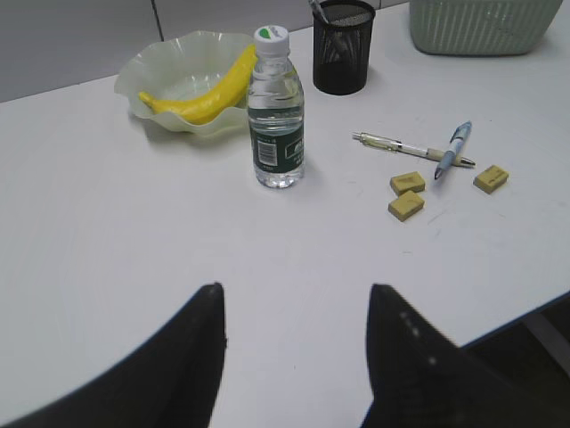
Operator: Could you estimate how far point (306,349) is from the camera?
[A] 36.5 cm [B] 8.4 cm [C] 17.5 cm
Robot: [A]
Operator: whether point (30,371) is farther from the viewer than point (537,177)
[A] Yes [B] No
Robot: [B]
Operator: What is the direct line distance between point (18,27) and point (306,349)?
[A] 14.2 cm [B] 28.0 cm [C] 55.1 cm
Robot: [C]
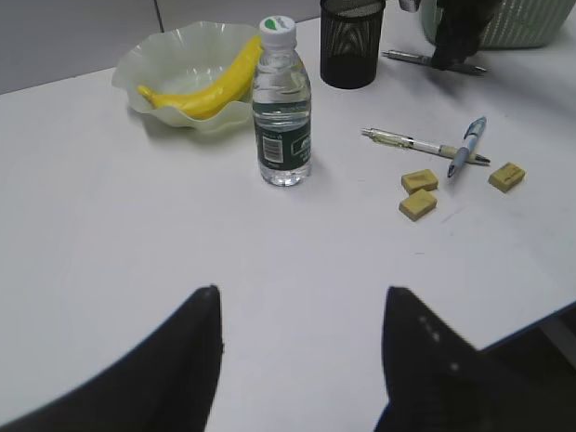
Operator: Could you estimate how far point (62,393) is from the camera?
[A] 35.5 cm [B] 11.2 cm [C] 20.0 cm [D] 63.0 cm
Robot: [A]
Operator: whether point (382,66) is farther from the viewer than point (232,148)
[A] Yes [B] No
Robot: [A]
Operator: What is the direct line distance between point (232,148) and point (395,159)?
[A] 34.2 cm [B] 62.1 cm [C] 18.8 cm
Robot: [C]
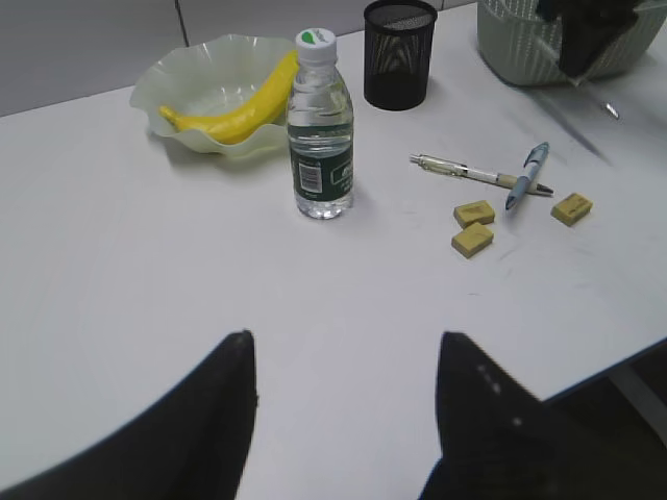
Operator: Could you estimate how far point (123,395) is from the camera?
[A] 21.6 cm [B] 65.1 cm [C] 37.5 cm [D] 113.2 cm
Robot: [C]
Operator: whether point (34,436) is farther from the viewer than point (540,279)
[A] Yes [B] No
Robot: [B]
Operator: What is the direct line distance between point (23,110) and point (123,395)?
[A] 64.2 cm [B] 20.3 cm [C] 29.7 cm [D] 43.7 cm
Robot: [D]
